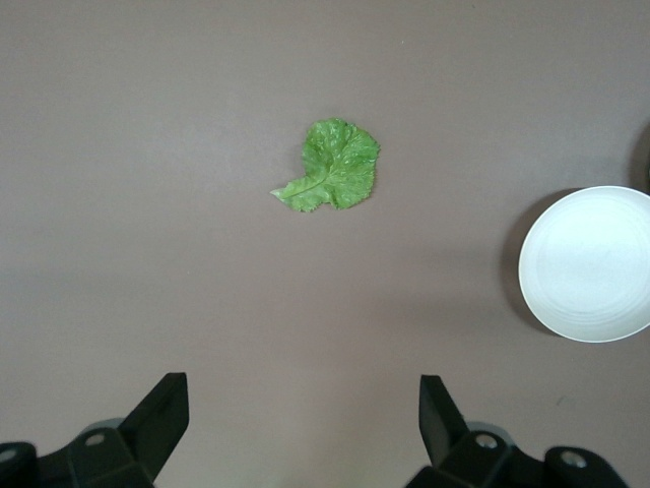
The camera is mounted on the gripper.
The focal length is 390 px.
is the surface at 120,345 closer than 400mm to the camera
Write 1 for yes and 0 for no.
0

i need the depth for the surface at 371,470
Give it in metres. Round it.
0.65m.

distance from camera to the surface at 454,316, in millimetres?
608mm.

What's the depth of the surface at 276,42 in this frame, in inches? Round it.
23in.

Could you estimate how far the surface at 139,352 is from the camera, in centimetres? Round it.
65cm.

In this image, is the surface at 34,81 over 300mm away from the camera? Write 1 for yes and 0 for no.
1

